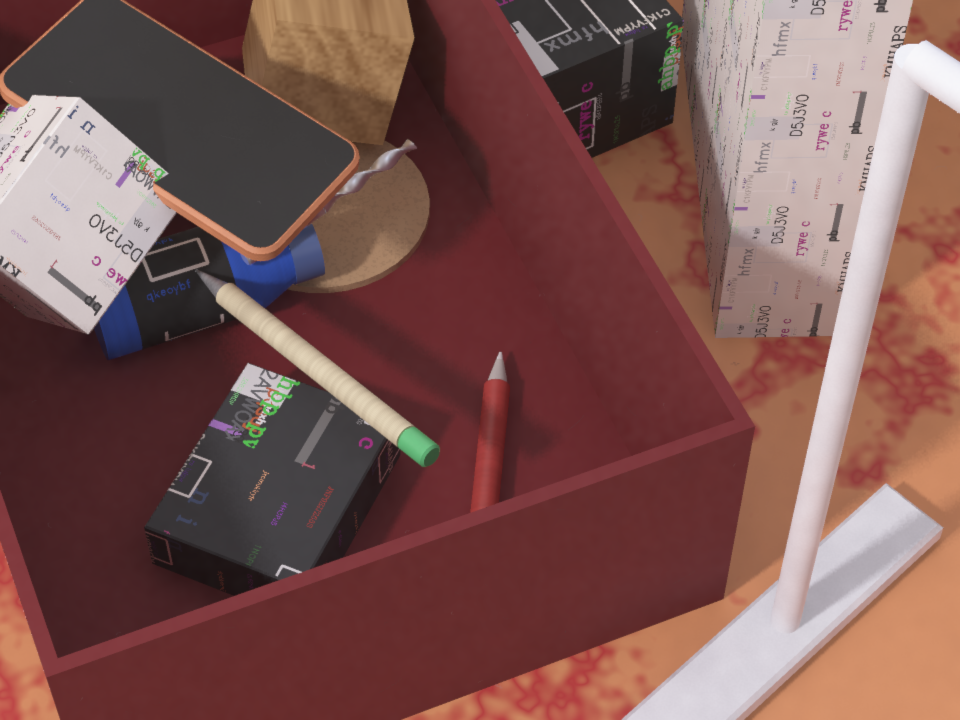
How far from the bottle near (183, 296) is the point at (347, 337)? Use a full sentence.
The segment joining the point at (347, 337) and the bottle near (183, 296) has a length of 76 mm.
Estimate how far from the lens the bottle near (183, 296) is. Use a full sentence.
The bottle near (183, 296) appears at a camera distance of 895 mm.
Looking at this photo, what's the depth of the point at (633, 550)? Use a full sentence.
The z-distance from the camera to the point at (633, 550) is 789 mm.
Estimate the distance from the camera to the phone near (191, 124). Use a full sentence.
Looking through the camera, the phone near (191, 124) is about 870 mm away.
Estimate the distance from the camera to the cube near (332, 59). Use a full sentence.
Judging by eye, the cube near (332, 59) is 934 mm from the camera.
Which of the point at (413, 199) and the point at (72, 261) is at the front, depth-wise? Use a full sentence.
For the point at (413, 199) versus the point at (72, 261), closer to the camera is the point at (72, 261).
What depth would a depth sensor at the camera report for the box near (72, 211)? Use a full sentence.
The scene depth at the box near (72, 211) is 836 mm.
